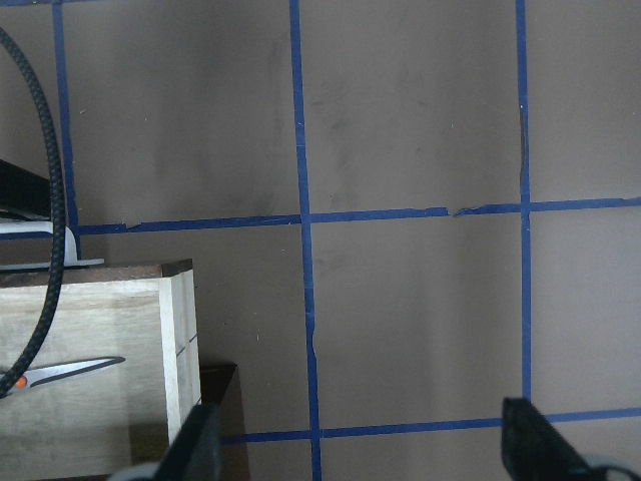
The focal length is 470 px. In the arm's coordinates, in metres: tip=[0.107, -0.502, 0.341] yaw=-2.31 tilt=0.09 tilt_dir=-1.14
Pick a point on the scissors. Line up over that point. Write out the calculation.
Scissors: pixel (38, 376)
Spot straight below the gripper: (325, 290)
Gap right in the picture ≈ -0.237 m
Gap up in the picture ≈ -0.048 m
Picture right, in the arm's axes = (cos(yaw), sin(yaw)) = (cos(-2.31), sin(-2.31)) = (-0.674, -0.739)
Picture up, in the arm's axes = (-sin(yaw), cos(yaw)) = (0.739, -0.674)
Move = gap right · picture right + gap up · picture up = -0.237 · (-0.674, -0.739) + (-0.048) · (0.739, -0.674) = (0.124, 0.207) m
Target = tip + move = (0.107, -0.502) + (0.124, 0.207) = (0.231, -0.295) m
Length of the move = √(0.124² + 0.207²) = 0.241 m
Lined up already (within 0.02 m)? 0.241 ≥ 0.02, so no
